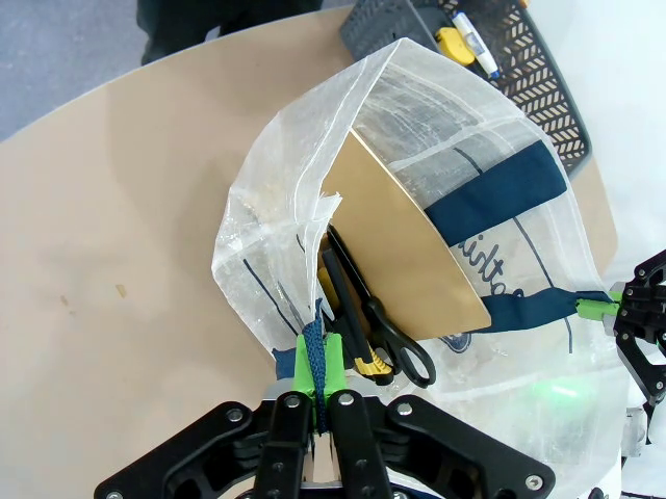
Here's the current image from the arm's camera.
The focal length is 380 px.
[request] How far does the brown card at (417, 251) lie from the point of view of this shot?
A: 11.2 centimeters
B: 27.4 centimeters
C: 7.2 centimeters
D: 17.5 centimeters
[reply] B
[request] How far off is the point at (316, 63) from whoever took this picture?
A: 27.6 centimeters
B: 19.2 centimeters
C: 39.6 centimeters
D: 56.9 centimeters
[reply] C
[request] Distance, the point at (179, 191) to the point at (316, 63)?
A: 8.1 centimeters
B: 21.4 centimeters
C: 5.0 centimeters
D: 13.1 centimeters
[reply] B
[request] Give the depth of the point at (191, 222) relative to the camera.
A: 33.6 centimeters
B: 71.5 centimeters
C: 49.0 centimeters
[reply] A
